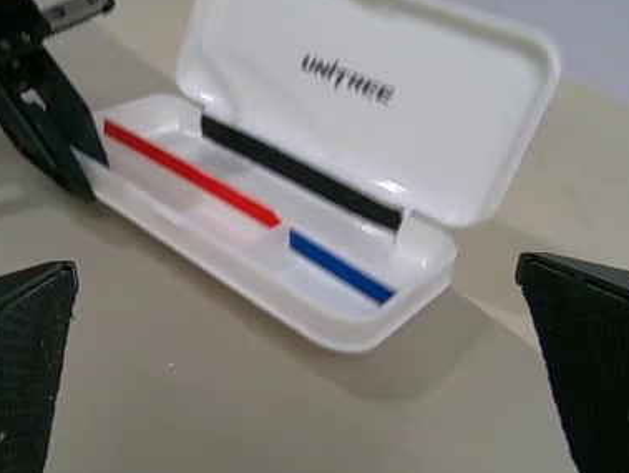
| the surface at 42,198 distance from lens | 0.33 meters |
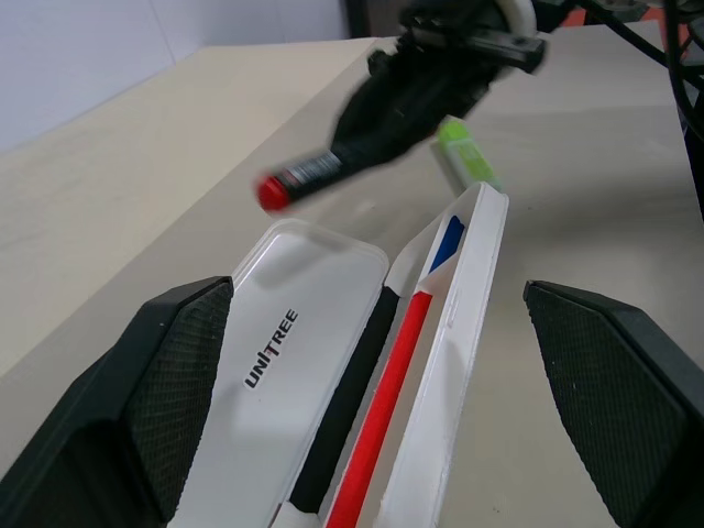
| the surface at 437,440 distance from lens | 0.12 meters |
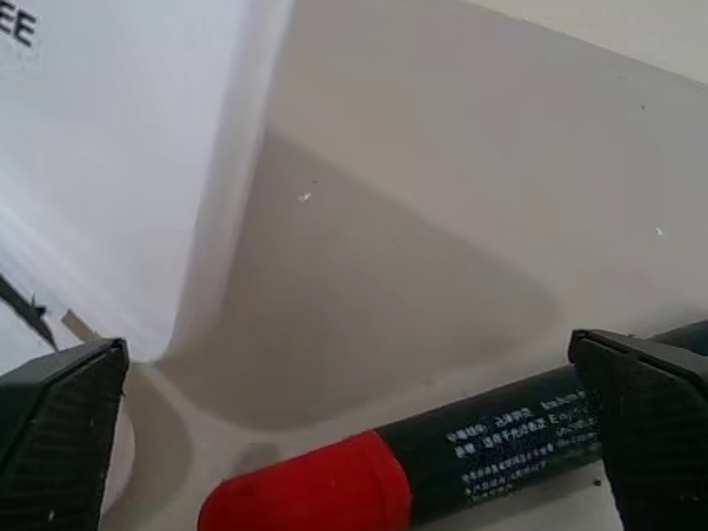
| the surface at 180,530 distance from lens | 0.12 meters |
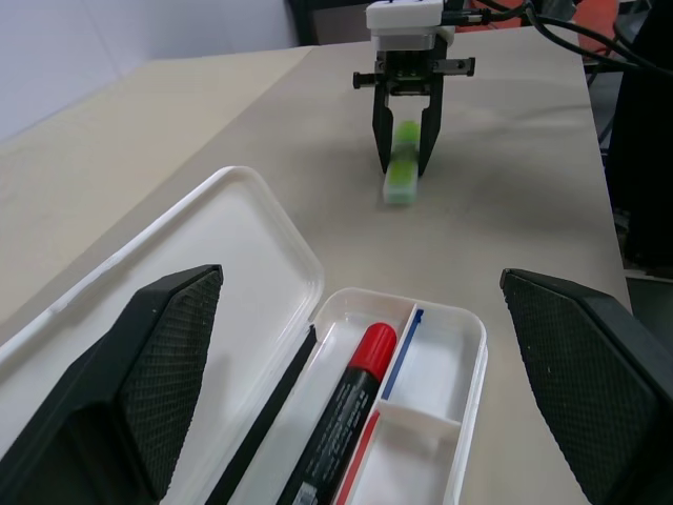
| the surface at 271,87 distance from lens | 0.58 meters |
